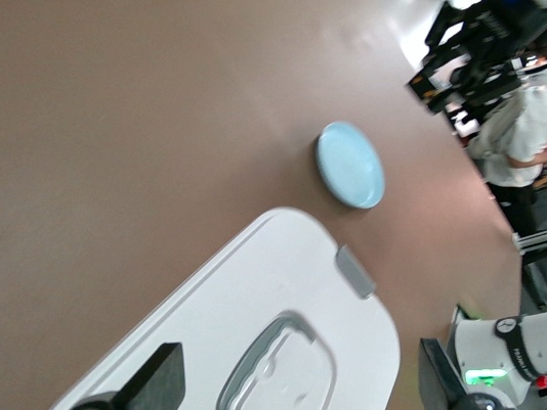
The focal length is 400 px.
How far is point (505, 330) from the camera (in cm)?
78.1
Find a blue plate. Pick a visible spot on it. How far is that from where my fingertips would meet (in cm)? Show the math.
Where the fingertips would meet: pixel (304, 348), depth ≈ 16.4 cm
Blue plate: pixel (349, 164), depth ≈ 75.9 cm
Forward = object depth − fingertip depth = 75.9 − 16.4 = 59.5 cm
Right of the fingertips ≈ 5.0 cm
Down from the fingertips ≈ -12.9 cm
Total distance = √(forward² + right² + down²) = √(59.5² + 5.0² + (-12.9)²) = 61.1 cm
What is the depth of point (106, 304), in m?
0.376
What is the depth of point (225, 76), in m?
0.634
